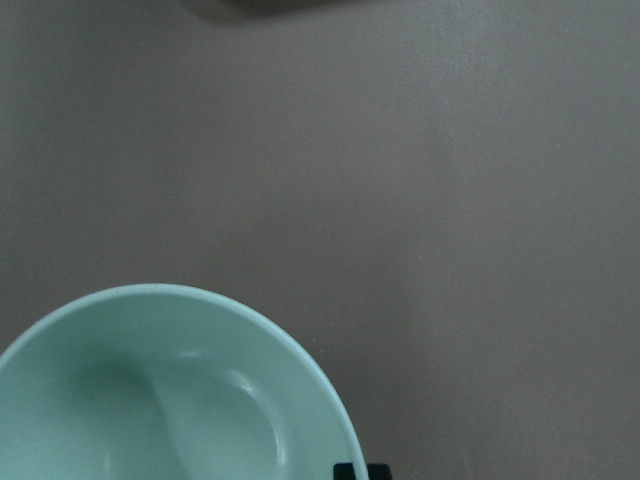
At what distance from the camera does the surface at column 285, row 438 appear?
18.1 cm

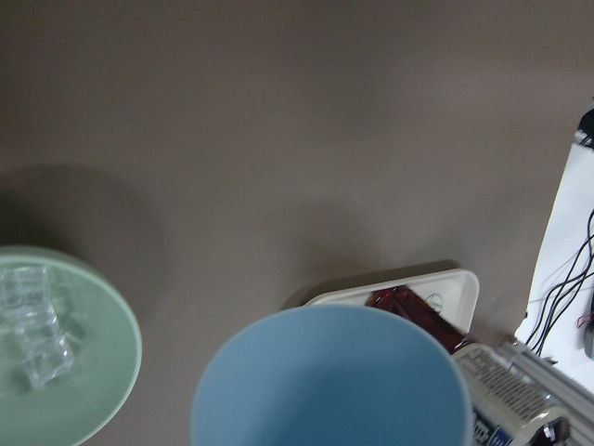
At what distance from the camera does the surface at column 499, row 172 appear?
41.5 cm

